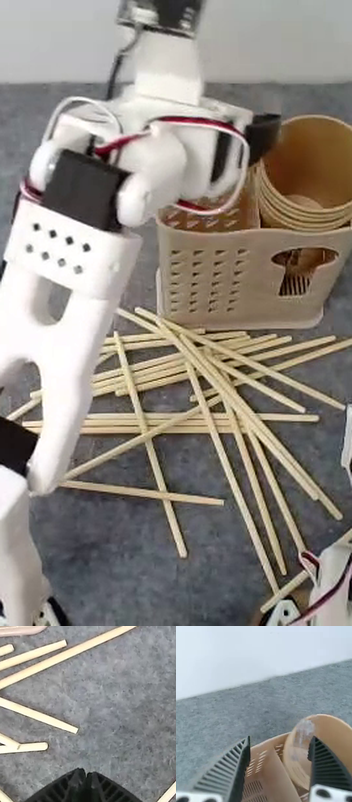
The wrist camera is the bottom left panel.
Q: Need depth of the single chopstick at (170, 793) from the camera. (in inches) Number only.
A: 7.7
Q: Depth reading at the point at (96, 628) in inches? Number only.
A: 8.7
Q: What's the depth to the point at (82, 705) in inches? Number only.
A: 8.2
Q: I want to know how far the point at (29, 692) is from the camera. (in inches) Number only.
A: 8.3
